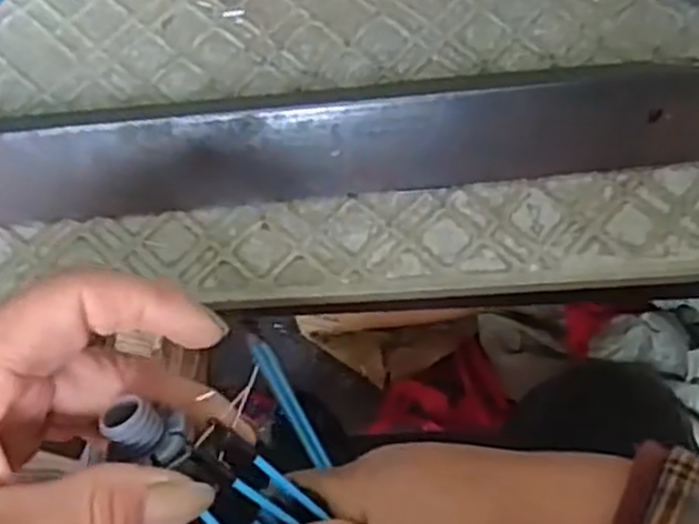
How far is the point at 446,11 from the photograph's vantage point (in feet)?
1.111

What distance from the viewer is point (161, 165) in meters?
0.312

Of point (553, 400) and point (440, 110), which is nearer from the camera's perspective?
point (440, 110)

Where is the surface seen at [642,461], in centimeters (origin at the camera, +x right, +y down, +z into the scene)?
(10.1, 6.8, 25.5)

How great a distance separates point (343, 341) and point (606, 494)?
83.4cm

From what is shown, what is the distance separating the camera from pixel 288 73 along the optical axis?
0.338 metres

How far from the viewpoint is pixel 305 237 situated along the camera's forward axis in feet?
1.016

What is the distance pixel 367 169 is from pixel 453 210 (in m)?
0.037

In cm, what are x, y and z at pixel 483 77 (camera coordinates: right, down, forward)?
(5.7, -7.7, 32.6)

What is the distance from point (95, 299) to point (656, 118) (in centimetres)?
20.9

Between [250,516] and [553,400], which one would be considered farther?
[553,400]

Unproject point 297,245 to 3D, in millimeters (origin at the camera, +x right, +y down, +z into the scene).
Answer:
(-19, -6, 309)

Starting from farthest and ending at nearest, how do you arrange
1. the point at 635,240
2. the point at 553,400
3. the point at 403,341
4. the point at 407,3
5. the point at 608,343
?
the point at 403,341, the point at 608,343, the point at 553,400, the point at 407,3, the point at 635,240

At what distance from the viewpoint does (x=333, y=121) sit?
302 mm

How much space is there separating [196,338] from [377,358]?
2.738ft

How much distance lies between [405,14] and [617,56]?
9.2cm

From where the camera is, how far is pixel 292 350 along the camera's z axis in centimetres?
108.8

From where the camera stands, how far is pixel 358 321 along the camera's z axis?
1.061 m

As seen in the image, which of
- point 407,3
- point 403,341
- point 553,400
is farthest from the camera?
point 403,341

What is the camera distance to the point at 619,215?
0.296 meters

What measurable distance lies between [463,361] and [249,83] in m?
0.732

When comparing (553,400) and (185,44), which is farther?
(553,400)

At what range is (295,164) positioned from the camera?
1.016 feet
